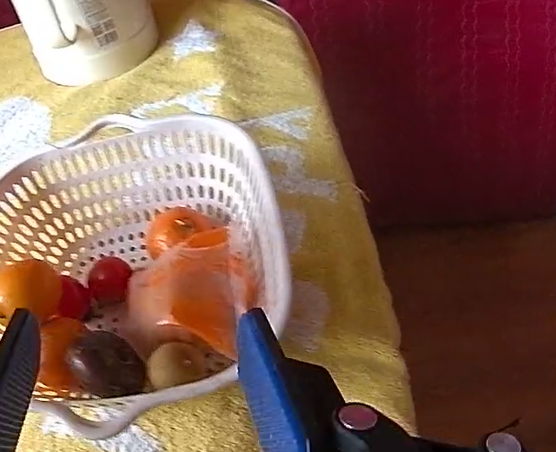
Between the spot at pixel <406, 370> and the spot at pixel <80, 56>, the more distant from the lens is the spot at pixel <80, 56>.
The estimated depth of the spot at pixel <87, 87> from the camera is 16.7 inches.
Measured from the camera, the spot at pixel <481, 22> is 34.9 inches away.
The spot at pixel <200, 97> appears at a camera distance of 15.9 inches.
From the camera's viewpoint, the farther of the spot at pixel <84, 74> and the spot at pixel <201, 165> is the spot at pixel <84, 74>.
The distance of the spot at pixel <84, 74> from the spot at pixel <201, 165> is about 8.2 inches.
